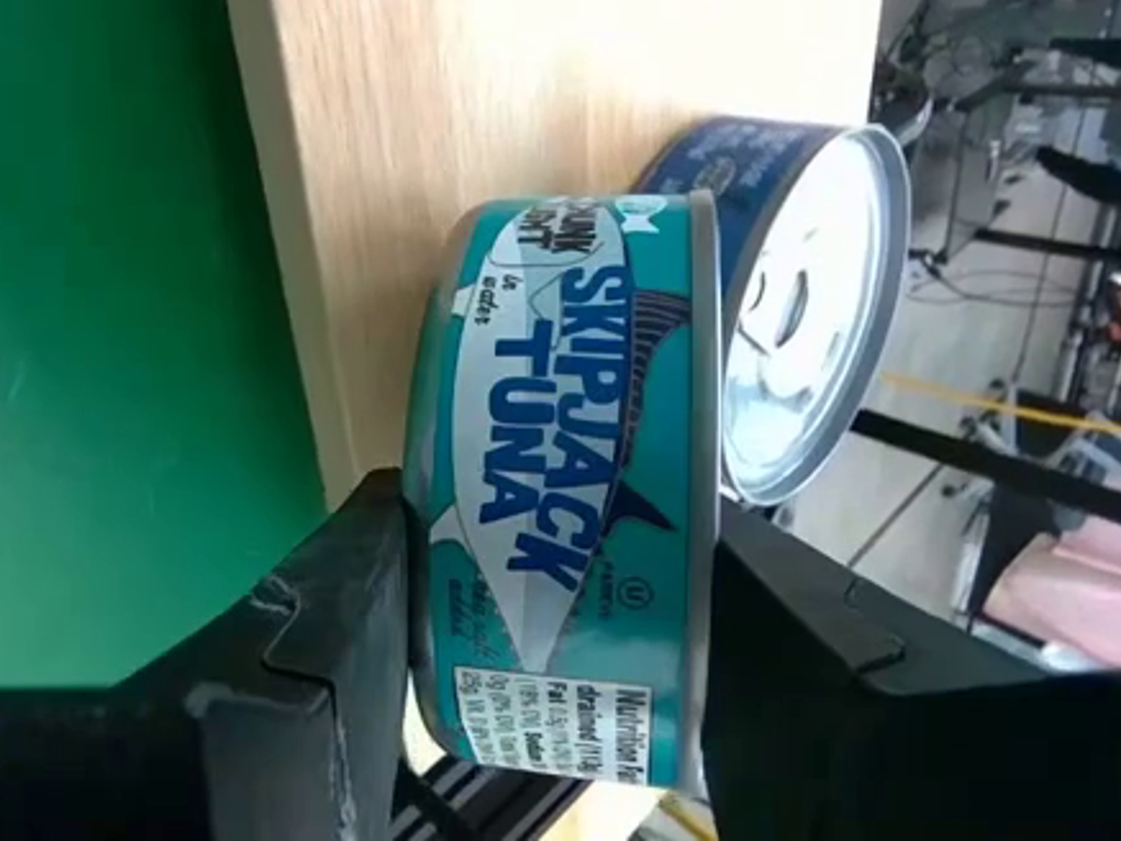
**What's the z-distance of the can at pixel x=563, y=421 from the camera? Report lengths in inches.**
It's 3.5 in away.

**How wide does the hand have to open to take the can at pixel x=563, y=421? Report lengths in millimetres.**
Close to 33 mm.

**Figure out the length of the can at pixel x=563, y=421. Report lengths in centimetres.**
Roughly 6.9 cm.

